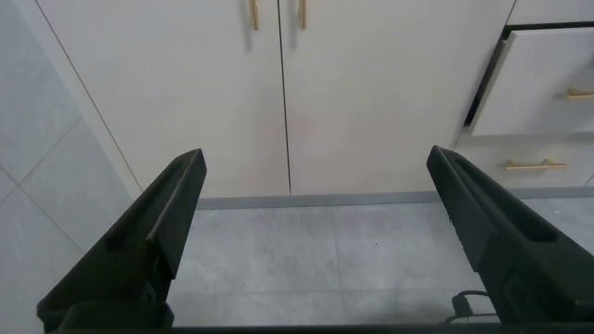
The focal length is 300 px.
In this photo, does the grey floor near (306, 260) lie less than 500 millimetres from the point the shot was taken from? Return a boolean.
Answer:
False
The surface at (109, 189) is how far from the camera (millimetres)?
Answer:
742
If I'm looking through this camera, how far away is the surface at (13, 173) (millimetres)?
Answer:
485
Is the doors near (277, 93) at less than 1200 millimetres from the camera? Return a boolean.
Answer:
True
